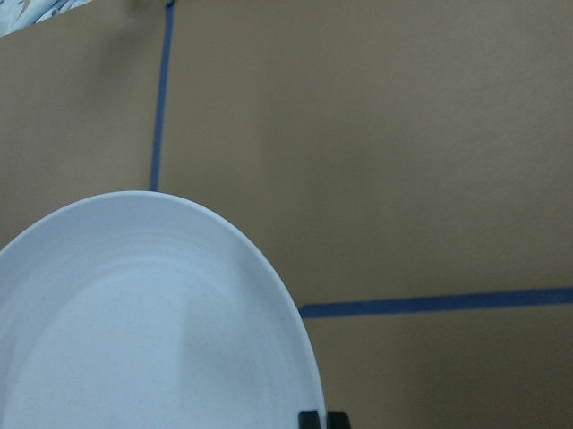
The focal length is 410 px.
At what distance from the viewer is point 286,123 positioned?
1.155 feet

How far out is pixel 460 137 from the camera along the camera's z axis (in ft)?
0.97

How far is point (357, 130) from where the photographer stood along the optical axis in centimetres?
32.6

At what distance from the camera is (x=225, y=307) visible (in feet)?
0.63

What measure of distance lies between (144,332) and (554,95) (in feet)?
0.98

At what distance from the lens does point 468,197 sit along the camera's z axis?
283mm

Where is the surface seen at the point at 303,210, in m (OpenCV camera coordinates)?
(0.013, -0.002, 0.321)

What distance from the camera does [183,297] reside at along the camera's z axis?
199mm

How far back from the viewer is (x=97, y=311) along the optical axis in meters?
0.21

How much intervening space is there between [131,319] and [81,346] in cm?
3.0

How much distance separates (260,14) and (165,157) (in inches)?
6.62

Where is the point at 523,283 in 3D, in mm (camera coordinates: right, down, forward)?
(145, 44, 255)

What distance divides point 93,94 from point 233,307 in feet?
1.20

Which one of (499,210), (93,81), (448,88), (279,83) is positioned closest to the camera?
(499,210)

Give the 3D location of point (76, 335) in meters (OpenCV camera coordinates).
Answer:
(-0.106, 0.062, 0.209)

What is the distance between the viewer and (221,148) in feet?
1.21

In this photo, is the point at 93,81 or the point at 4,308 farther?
the point at 93,81

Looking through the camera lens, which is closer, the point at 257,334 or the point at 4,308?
the point at 257,334

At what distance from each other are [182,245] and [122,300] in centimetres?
4.3

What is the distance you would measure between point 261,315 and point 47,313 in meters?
0.12

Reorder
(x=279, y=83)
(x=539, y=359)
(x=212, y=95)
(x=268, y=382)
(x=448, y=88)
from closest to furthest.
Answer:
1. (x=268, y=382)
2. (x=539, y=359)
3. (x=448, y=88)
4. (x=279, y=83)
5. (x=212, y=95)

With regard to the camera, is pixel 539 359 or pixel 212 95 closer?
pixel 539 359

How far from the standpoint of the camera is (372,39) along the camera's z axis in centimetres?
34.8
